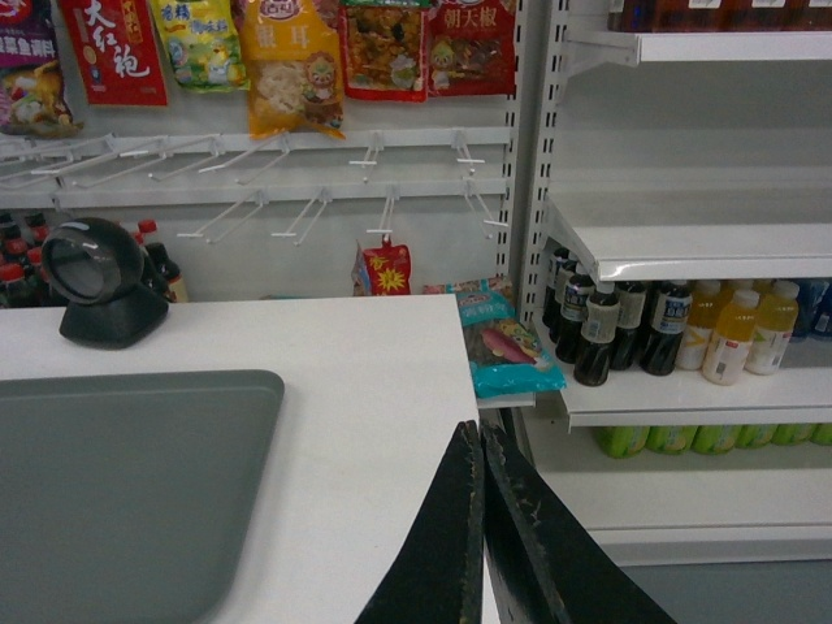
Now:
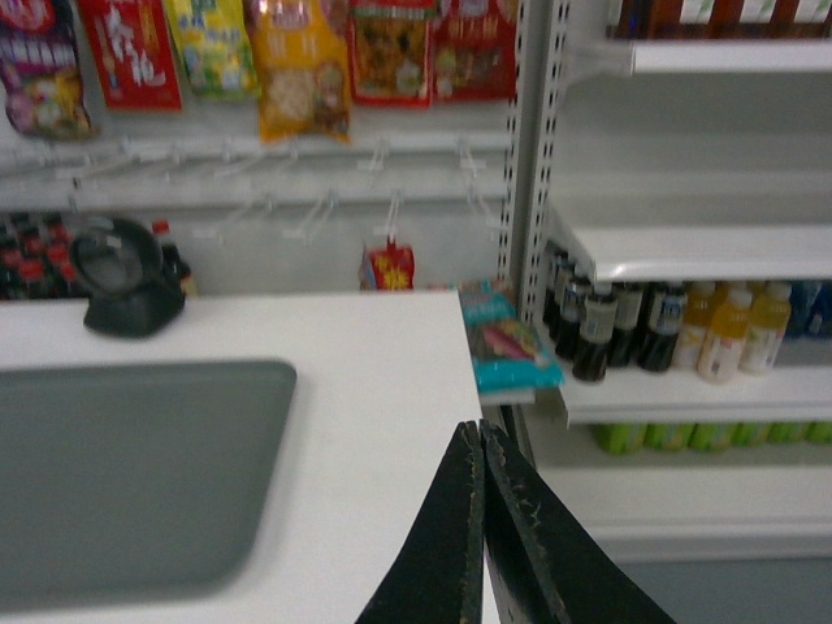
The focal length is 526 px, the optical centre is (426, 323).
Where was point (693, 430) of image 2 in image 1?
[697, 432]
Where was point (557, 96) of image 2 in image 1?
[557, 89]
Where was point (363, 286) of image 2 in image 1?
[357, 286]
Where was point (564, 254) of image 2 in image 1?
[565, 252]
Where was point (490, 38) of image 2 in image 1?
[488, 29]
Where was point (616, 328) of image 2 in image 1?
[619, 329]
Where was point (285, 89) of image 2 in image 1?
[274, 81]
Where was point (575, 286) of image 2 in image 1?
[576, 286]
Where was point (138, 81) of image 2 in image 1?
[121, 74]
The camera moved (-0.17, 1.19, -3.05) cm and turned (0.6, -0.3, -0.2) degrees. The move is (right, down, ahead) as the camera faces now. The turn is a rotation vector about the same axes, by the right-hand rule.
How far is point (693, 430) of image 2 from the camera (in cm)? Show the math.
Same point in image 1: (697, 432)
Lens distortion: small
Without the rotation = (697, 432) rotated by (-0.6, 0.3, 0.2) degrees = (701, 439)
Parallax in y = 439 - 430 = 9 px, too small to triangulate
Estimated depth ≈ 113.4 cm
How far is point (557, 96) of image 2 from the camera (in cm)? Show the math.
Same point in image 1: (557, 89)
Lens distortion: small
Without the rotation = (557, 89) rotated by (-0.6, 0.3, 0.2) degrees = (560, 96)
Parallax in x = 560 - 557 = 3 px, too small to triangulate
Estimated depth ≈ 98.1 cm
